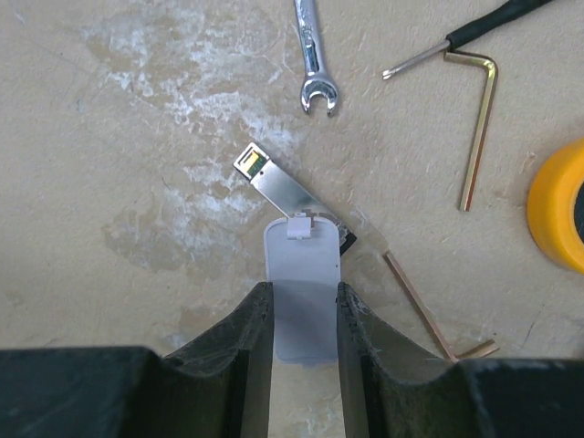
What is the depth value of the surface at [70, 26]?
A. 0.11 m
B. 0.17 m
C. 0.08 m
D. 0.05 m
B.
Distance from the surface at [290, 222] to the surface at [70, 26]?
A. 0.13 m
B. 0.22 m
A.
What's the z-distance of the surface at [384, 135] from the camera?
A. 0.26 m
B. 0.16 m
B.
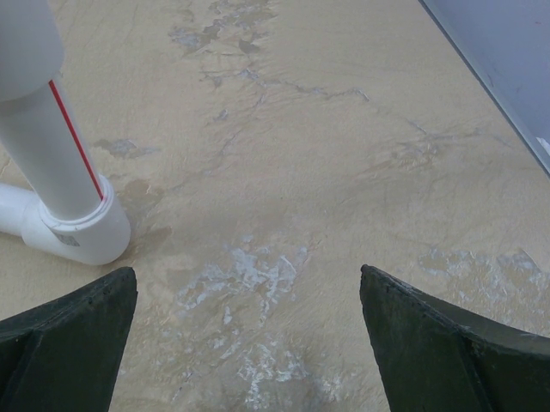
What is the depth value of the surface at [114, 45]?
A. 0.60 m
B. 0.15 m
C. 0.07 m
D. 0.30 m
D.
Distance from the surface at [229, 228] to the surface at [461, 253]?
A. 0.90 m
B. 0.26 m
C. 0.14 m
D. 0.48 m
C.
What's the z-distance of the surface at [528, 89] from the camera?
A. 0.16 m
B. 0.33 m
B.
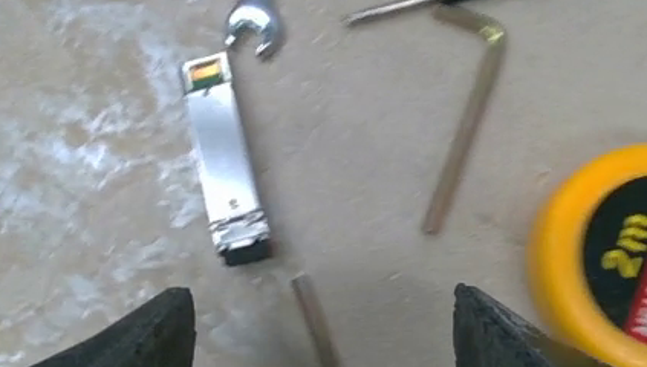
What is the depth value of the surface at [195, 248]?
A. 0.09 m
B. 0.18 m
B.
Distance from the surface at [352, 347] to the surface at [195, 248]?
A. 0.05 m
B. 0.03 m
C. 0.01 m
A.
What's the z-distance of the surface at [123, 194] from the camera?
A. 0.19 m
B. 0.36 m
A.
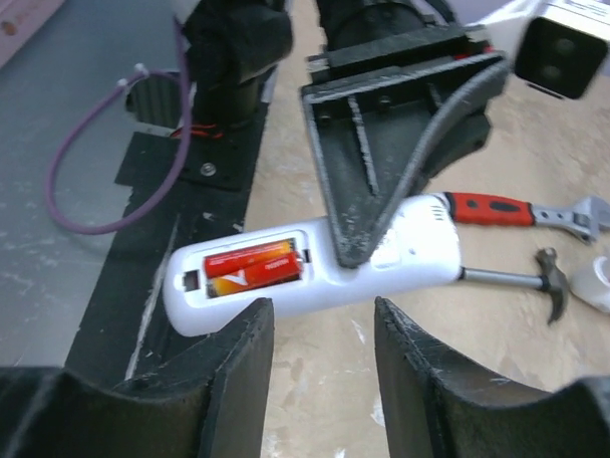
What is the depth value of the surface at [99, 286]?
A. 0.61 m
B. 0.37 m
B.
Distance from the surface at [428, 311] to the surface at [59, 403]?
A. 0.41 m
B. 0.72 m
A.
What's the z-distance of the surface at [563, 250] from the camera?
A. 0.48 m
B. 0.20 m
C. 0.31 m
A.
